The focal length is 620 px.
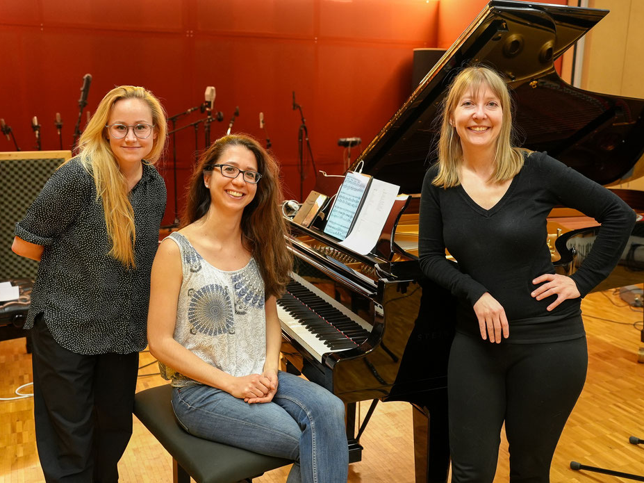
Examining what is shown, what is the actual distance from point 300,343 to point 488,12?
132 cm

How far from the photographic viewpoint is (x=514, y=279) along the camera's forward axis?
180 cm

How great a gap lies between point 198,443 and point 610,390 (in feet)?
9.34

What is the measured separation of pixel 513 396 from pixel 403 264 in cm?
54

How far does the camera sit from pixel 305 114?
8.12 meters

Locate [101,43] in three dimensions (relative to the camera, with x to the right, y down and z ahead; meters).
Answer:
(-2.49, -2.24, 6.98)

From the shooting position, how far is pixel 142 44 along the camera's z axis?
715cm

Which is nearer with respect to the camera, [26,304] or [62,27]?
[26,304]

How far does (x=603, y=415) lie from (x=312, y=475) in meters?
2.32

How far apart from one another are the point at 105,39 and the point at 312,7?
8.40ft

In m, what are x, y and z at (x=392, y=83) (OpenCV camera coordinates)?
(0.96, -2.16, 8.45)

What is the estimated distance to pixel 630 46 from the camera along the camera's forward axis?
6319 mm

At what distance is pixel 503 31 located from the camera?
222 centimetres

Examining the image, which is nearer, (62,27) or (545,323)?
(545,323)

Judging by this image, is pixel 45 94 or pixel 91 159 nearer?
pixel 91 159

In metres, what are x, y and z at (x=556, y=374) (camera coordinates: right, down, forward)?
(0.67, 0.38, 1.77)

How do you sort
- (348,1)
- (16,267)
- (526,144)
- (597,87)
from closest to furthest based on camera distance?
(526,144)
(16,267)
(597,87)
(348,1)

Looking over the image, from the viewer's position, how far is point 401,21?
27.4ft

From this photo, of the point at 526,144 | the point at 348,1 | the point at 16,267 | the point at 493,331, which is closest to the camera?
the point at 493,331

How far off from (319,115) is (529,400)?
266 inches

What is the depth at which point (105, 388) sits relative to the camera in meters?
2.05

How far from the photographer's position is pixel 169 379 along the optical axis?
6.78 feet

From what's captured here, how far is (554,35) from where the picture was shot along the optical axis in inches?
94.4
